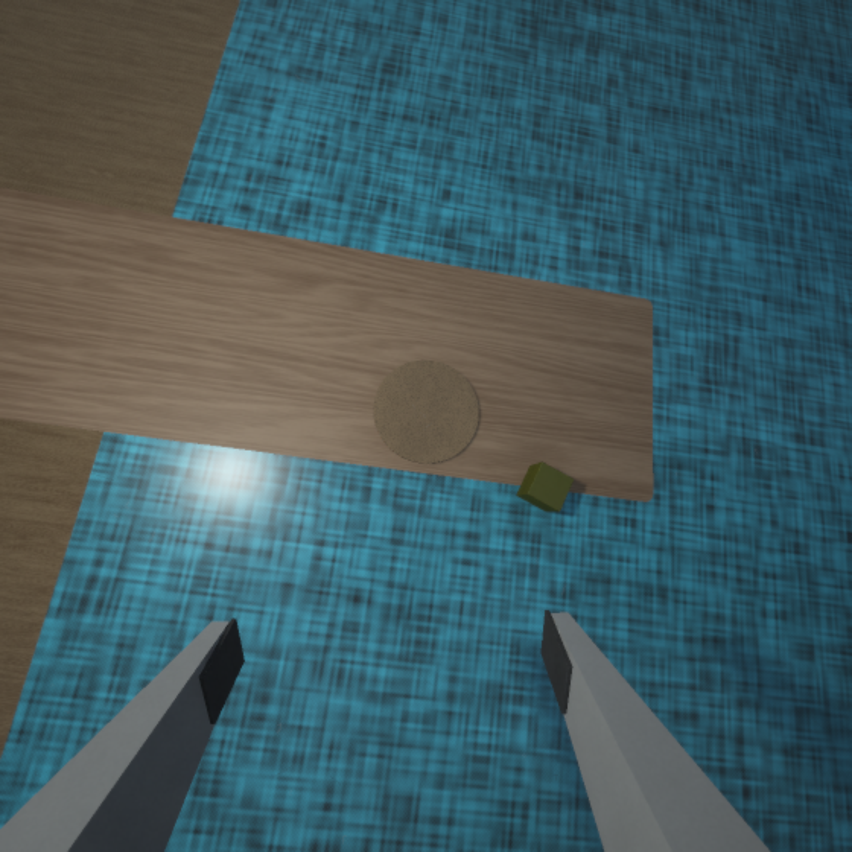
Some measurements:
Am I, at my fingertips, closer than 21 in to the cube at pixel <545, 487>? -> yes
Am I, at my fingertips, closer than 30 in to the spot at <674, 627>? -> yes
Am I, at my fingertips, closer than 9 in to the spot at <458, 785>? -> no
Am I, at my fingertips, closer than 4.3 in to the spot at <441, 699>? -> no
